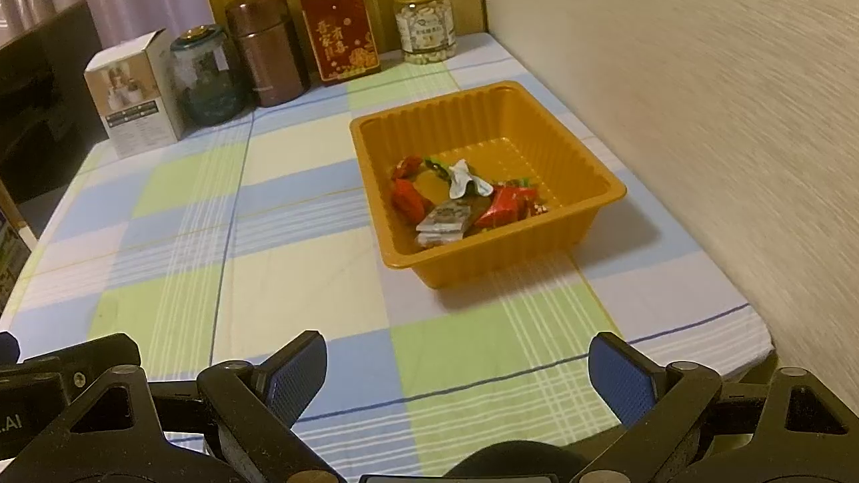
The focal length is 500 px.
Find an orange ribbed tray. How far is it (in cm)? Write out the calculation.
Pixel: (566, 152)
Opposite edges: (369, 212), (592, 153)
Size in the image = √((592 − 369)² + (212 − 153)²) = 231 px
Real size ≈ 21.6 cm
Distance from the camera = focal length × real size / size in the image = 500 × 21.6 / 231 = 46.8 cm
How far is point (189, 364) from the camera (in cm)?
40.8
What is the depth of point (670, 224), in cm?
46.6
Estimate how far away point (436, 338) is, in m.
0.402
